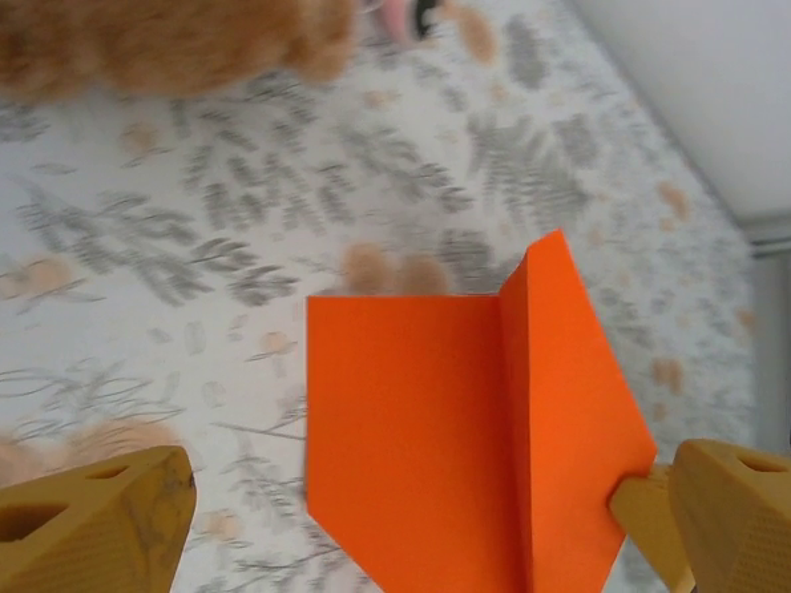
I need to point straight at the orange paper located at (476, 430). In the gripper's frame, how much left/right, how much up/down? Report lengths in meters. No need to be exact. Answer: right: 0.02 and down: 0.09
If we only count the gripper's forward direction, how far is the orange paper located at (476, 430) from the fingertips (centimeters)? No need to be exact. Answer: 11
